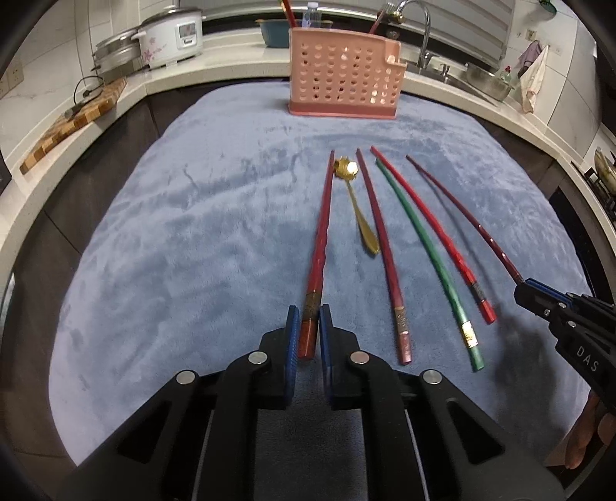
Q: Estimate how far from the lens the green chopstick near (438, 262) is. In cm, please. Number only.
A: 17.7
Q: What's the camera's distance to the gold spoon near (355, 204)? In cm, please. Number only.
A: 21.3
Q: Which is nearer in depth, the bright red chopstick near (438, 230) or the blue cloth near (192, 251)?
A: blue cloth
